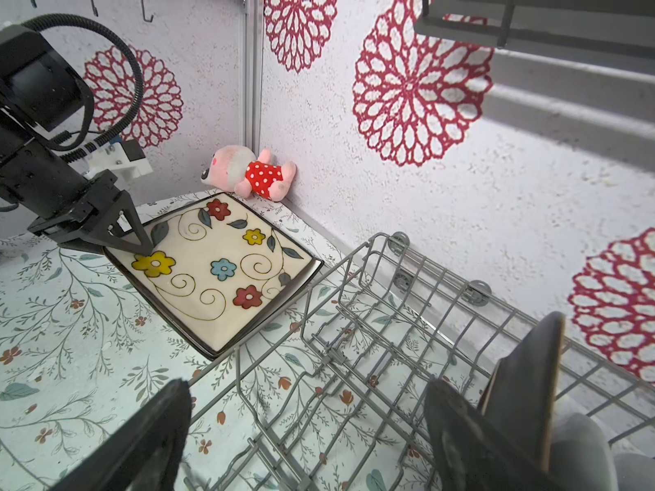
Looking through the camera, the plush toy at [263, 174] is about 58.5 cm away.
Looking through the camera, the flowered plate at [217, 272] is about 37.2 cm away.
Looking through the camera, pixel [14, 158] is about 23.1 cm away.
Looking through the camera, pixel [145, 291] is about 32.5 cm away.
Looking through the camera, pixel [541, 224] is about 34.7 cm away.
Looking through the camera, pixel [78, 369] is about 29.0 cm away.
